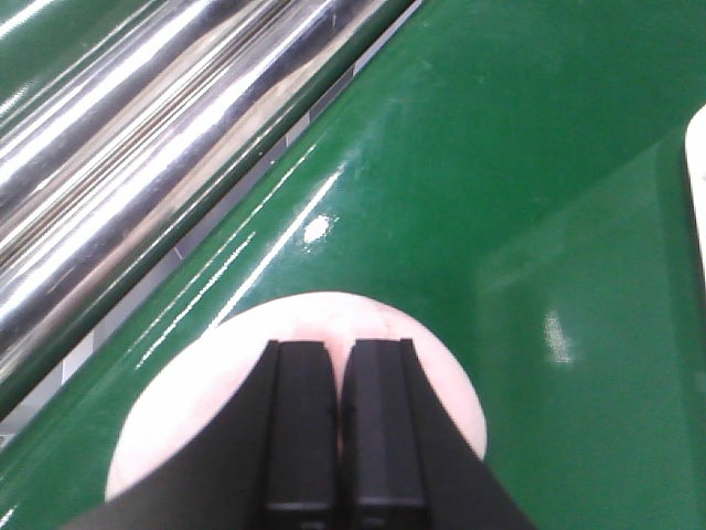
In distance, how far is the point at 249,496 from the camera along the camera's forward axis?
67 millimetres

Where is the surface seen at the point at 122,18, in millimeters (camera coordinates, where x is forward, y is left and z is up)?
(242, 93, 98)

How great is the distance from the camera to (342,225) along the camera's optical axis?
7.87 inches

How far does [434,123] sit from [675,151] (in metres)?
0.097

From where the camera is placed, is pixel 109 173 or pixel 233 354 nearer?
pixel 233 354

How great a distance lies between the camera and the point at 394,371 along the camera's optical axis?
9.7 centimetres

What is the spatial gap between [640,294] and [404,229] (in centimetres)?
8.9

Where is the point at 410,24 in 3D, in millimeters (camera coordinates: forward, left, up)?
(252, -35, 100)

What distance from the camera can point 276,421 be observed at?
8.6cm

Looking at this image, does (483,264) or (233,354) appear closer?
(233,354)

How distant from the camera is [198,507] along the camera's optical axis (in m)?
0.065

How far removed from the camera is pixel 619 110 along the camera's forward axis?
22.5 centimetres

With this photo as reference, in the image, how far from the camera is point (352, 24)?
253 millimetres

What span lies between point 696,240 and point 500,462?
11.1 cm

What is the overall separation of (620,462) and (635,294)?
59mm

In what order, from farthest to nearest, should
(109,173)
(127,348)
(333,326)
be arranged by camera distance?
(109,173) > (127,348) > (333,326)

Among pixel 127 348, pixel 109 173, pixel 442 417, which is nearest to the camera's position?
pixel 442 417

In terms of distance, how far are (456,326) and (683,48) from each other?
168 mm

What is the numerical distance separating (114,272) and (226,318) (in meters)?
0.052

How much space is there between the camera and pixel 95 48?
0.777ft

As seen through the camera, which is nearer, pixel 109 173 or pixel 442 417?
pixel 442 417

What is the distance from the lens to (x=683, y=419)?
189 millimetres

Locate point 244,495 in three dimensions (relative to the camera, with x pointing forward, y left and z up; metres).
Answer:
(0.067, 0.011, -0.031)
